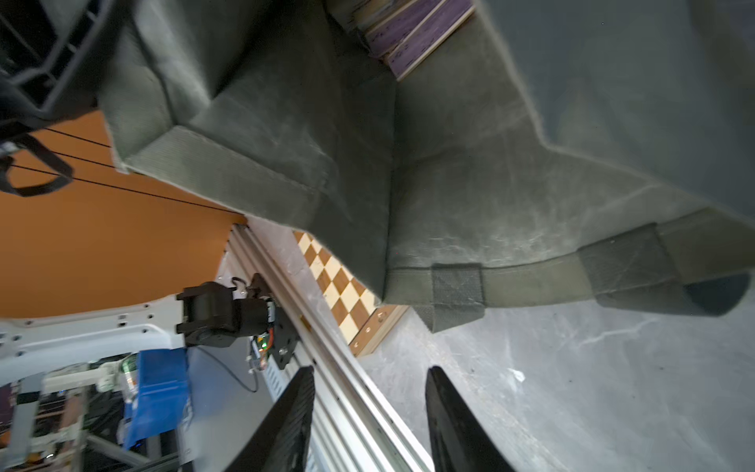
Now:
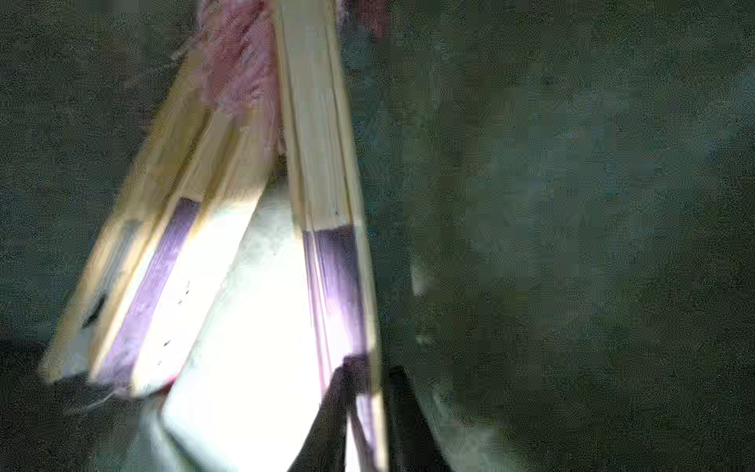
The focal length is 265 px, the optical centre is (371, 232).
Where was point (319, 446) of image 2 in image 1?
on the gripper
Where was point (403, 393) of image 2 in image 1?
on the gripper
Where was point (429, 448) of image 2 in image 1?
on the gripper
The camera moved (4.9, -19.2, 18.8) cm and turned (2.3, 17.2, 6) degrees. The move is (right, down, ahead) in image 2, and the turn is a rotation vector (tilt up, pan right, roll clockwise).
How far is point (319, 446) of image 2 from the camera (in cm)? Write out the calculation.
In image 1: it moves with the camera, so can't triangulate
Depth by eye ≈ 6.1 cm
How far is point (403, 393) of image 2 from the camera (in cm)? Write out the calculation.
In image 1: it moves with the camera, so can't triangulate
Depth by eye ≈ 7.8 cm
